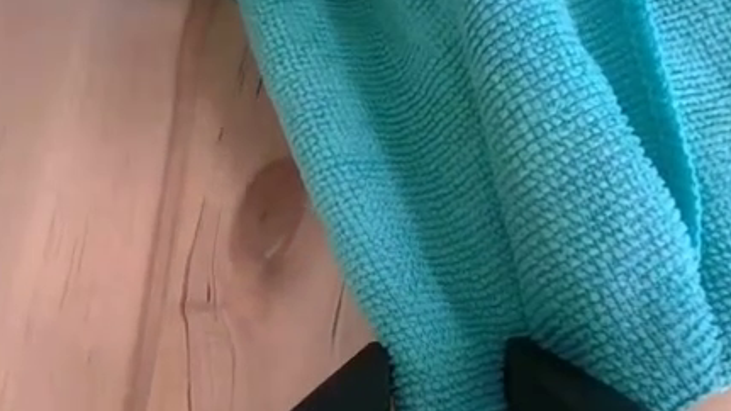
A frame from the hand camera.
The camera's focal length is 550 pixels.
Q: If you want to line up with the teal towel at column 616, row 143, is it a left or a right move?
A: right
